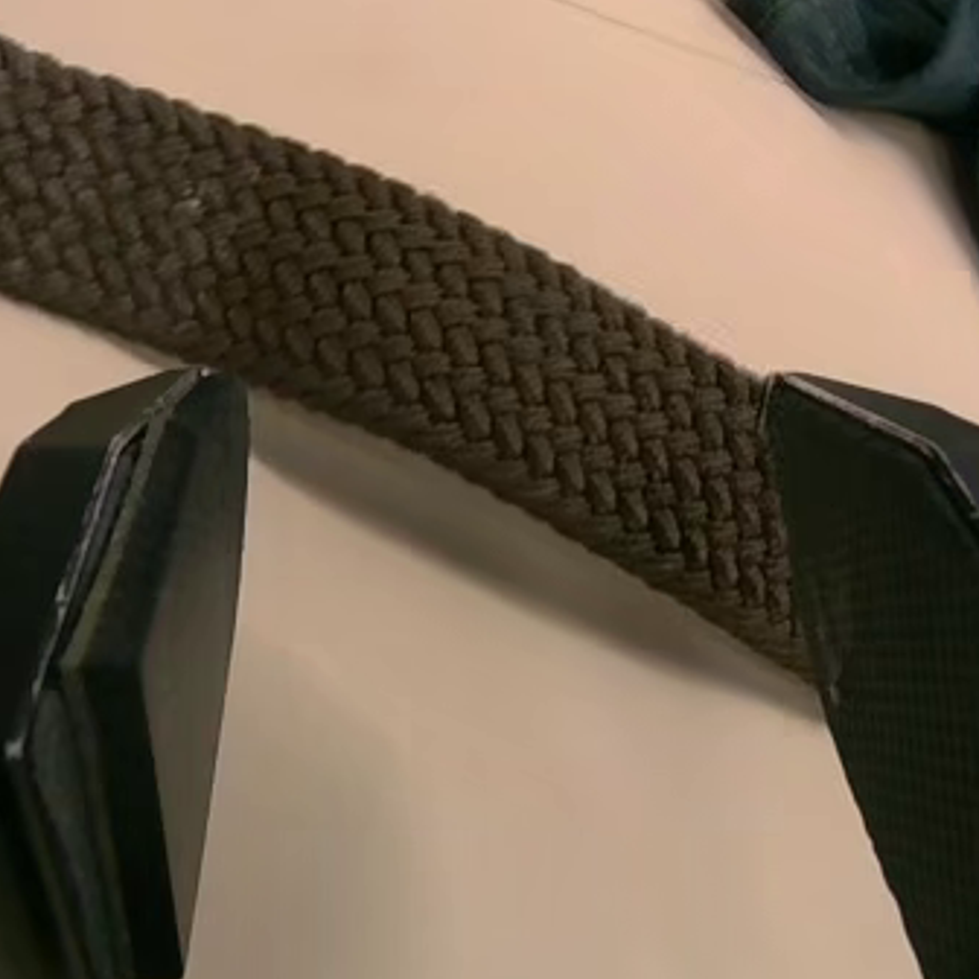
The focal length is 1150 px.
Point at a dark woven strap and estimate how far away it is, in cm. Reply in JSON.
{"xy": [39, 179], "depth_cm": 13.2}
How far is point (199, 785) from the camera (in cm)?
7.3
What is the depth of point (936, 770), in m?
0.068
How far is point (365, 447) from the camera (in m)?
0.147
